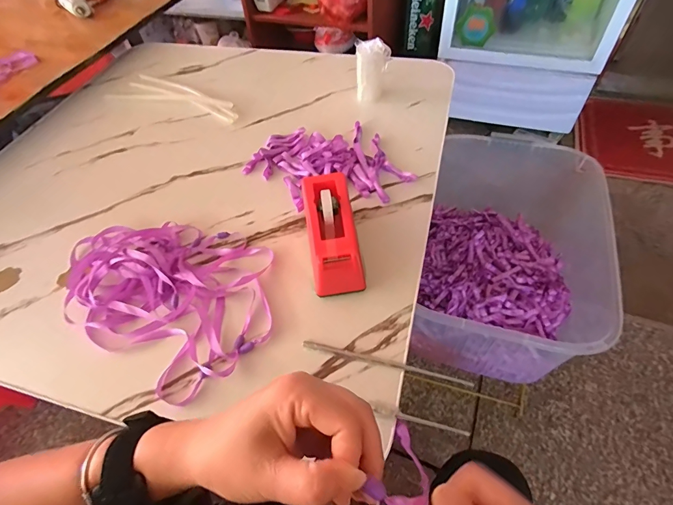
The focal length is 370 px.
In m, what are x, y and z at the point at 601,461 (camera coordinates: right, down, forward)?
(0.679, 0.537, 0.942)

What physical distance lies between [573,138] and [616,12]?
52.3 cm

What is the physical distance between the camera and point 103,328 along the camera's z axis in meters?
0.438

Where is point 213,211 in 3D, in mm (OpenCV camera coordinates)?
(-187, -63, 559)

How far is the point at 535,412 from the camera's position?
3.347 ft

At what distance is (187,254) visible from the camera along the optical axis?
0.502 metres

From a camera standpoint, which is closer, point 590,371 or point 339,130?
point 339,130

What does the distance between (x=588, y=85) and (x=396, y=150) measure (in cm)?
131.3

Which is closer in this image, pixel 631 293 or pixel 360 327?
pixel 360 327

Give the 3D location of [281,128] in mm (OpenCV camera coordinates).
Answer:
(-105, -236, 699)

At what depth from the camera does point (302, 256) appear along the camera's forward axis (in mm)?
488

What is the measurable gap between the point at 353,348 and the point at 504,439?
81.7cm

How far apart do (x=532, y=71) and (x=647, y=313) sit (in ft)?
3.348

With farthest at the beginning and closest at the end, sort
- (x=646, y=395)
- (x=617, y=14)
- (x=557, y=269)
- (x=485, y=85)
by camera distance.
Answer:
(x=485, y=85), (x=617, y=14), (x=646, y=395), (x=557, y=269)

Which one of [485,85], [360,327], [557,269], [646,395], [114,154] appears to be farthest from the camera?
[485,85]

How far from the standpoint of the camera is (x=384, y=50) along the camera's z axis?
0.651 m

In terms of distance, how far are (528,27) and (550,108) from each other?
1.149 feet

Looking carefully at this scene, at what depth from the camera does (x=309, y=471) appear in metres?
0.182

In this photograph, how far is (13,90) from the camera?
2.592 feet

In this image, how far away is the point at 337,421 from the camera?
0.197 m

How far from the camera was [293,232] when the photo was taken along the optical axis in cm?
51.9

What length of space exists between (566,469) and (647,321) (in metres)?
0.587

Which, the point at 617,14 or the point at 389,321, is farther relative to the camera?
the point at 617,14
